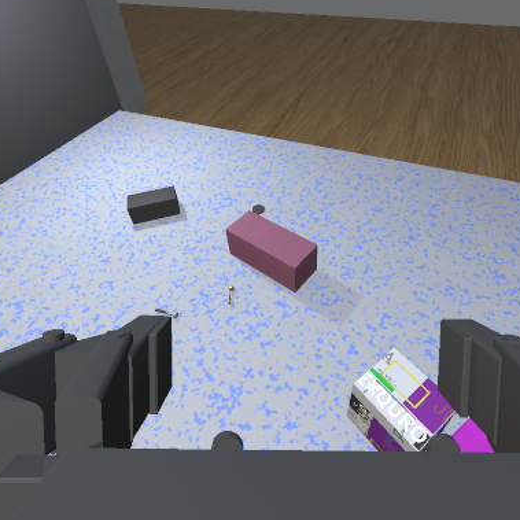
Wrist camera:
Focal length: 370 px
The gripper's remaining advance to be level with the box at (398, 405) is 18 centimeters.
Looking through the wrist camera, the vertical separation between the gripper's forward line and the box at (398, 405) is 13 centimeters down.
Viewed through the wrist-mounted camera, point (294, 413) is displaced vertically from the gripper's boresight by 18 centimeters down.
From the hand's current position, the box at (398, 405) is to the right.
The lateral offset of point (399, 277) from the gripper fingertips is 16 centimeters to the right.
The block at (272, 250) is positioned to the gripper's left.
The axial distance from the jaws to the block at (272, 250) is 36 centimeters.
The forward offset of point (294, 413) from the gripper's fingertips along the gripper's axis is 25 centimeters.
